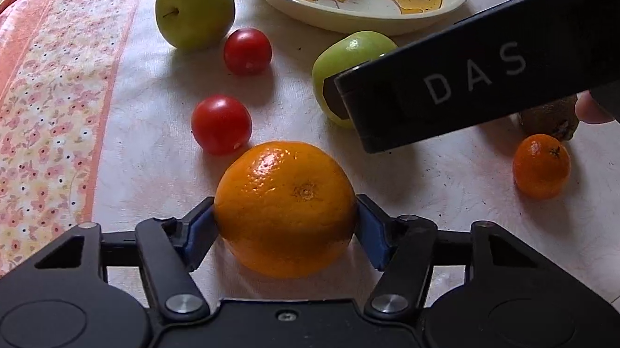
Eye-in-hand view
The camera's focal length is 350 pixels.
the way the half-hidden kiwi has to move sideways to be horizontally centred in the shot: left.
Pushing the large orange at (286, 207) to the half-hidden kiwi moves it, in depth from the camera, farther
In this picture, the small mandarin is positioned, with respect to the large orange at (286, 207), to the right.
